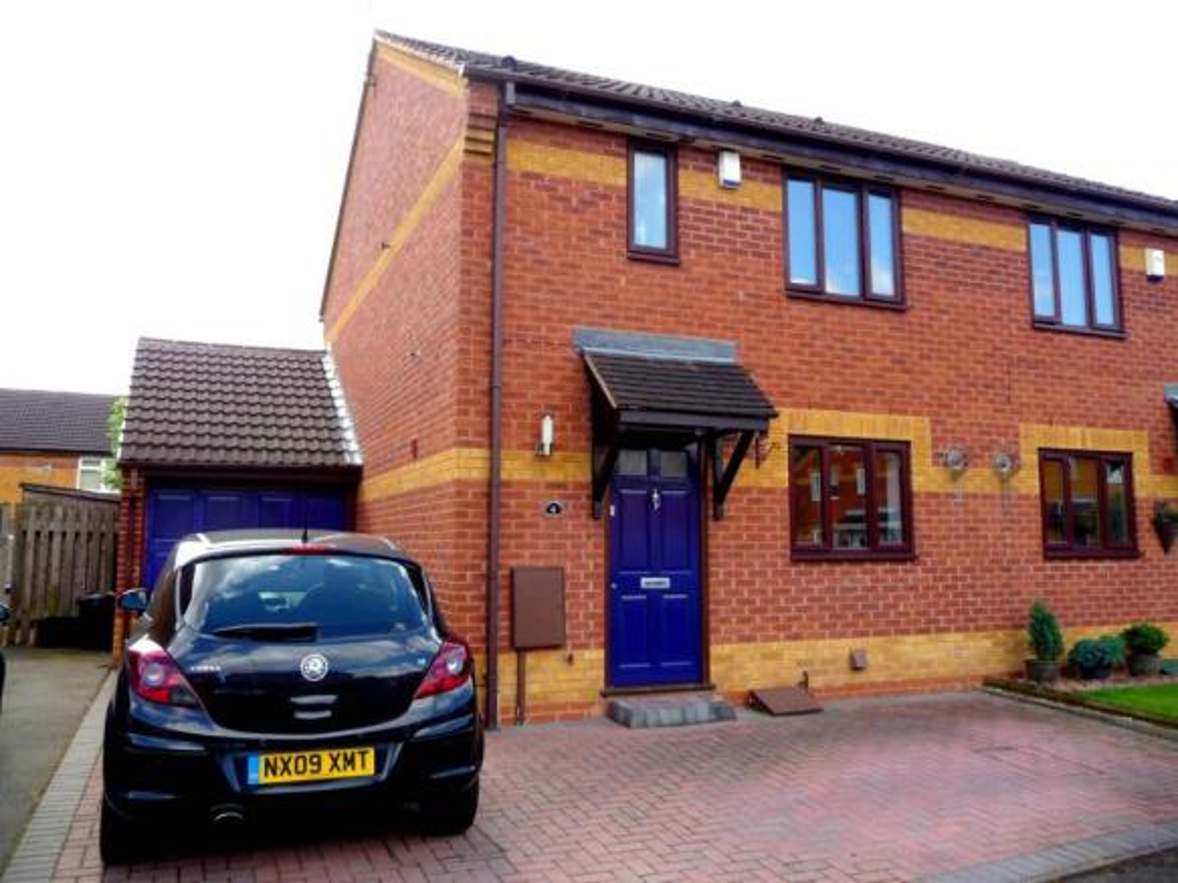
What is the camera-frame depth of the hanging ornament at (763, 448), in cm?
787.3
